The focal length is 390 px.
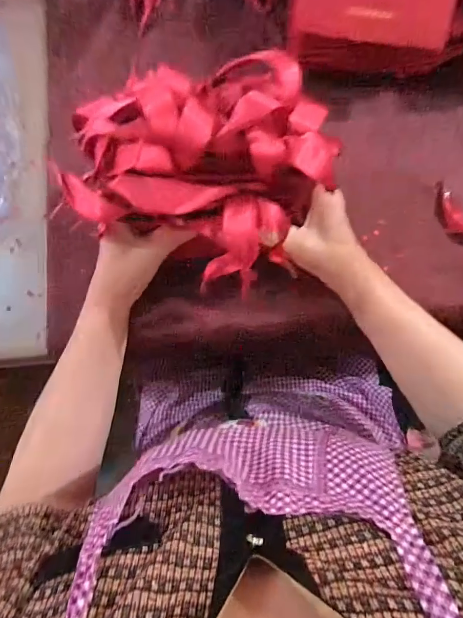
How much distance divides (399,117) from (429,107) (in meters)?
0.030

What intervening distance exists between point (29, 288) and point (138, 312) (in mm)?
172

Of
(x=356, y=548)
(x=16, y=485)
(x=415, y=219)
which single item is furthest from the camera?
(x=415, y=219)

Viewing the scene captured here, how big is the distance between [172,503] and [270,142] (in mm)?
251

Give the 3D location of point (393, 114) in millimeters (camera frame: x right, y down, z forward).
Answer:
(176, -212, 429)

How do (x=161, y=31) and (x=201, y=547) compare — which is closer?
(x=201, y=547)

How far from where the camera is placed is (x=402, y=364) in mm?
371

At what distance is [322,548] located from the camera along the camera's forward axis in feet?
0.745

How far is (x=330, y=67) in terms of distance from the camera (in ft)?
1.361

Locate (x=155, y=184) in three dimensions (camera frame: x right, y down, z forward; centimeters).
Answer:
(-4.9, -8.2, 25.8)

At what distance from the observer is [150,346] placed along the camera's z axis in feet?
1.918

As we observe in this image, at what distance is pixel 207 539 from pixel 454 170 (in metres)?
0.413

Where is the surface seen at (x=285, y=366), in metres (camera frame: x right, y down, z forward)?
(0.080, 0.085, 0.589)

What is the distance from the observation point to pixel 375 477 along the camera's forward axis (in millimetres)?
275

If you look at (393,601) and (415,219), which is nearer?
(393,601)

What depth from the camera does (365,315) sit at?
0.372 m

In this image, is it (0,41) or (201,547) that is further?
(0,41)

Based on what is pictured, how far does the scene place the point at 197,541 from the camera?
0.240 m

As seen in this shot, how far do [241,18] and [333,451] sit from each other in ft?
1.546

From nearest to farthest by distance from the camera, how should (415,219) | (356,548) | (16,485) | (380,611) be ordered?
(380,611) → (356,548) → (16,485) → (415,219)

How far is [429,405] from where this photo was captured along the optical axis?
0.364 metres

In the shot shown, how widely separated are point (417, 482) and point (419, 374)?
118 mm

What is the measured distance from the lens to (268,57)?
257 millimetres
